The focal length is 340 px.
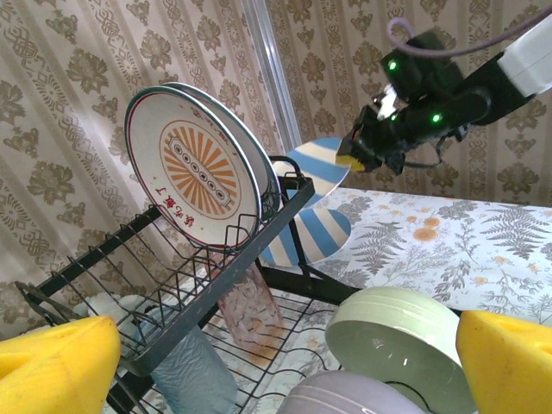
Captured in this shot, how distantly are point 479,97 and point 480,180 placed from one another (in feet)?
1.378

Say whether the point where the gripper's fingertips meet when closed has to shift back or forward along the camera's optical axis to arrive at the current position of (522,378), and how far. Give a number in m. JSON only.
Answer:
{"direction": "back", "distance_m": 0.025}

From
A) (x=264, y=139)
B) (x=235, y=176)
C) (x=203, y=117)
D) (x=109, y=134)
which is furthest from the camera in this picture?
(x=264, y=139)

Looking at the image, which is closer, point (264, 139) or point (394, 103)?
point (394, 103)

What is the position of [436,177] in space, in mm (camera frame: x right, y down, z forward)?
(361, -69, 764)

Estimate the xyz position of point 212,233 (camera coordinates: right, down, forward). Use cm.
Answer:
(-8.2, 3.2, 41.8)

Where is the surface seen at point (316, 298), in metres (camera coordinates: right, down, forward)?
(0.060, 0.143, 0.527)

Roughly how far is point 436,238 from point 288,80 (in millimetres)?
533

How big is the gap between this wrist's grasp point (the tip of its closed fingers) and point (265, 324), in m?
0.442

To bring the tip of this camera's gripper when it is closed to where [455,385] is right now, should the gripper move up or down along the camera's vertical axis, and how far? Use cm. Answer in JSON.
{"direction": "down", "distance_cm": 13.6}

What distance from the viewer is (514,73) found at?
1.083 feet

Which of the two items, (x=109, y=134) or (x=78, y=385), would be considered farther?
(x=109, y=134)

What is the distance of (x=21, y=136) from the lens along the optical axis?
0.505 m

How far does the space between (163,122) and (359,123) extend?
0.268 metres

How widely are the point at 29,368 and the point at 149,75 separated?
675 mm

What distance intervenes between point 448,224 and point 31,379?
679 mm

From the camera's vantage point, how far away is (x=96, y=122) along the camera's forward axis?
1.908 ft

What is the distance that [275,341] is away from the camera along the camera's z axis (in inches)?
20.20

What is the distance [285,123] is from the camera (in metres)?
0.915

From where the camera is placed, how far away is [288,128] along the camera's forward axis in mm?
921

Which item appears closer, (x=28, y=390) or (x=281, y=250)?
(x=28, y=390)

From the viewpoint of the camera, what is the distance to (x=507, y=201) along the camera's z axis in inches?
27.46

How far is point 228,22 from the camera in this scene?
767mm

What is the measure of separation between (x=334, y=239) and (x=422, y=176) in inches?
11.06

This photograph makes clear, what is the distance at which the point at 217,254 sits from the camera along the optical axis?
1.476 feet

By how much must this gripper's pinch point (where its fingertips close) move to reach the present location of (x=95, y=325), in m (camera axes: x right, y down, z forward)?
(-0.049, -0.004, -0.008)

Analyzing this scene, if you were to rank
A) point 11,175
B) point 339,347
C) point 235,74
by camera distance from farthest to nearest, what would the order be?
point 235,74
point 11,175
point 339,347
